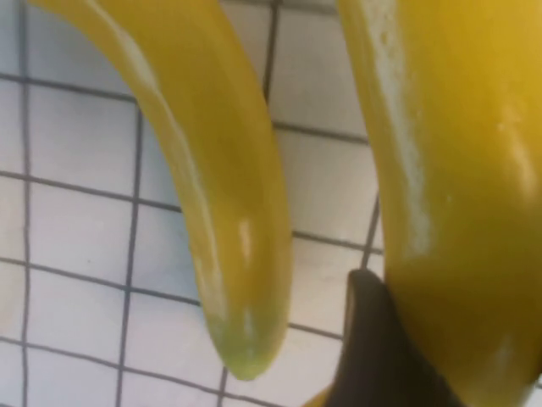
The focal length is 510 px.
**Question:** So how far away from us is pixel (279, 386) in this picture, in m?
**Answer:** Around 0.234 m.

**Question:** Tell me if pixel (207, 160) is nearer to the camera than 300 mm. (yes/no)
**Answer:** yes

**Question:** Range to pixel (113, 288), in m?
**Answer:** 0.233 m from the camera.

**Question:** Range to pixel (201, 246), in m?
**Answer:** It's about 0.180 m away.

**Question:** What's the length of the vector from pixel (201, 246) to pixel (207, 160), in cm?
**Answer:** About 3.2 cm.

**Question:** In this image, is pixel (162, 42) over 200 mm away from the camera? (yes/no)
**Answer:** no

